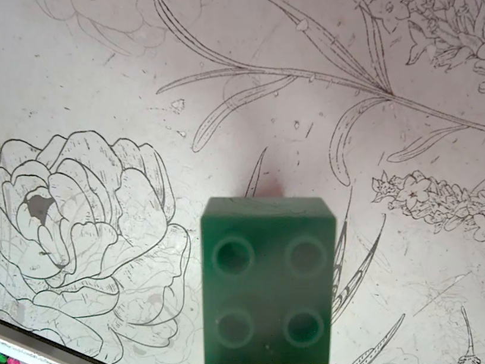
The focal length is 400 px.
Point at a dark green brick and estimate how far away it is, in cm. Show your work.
Pixel: (268, 239)
Edge pixels: (203, 281), (331, 281)
Span in pixels = 331 - 203 = 128 px
Real span ≈ 3.0 cm
Depth = focal length × real span / span in pixels = 400 × 3.0 / 128 = 9.4 cm
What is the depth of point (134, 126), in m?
0.214
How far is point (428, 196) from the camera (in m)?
0.231
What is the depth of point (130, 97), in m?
0.210
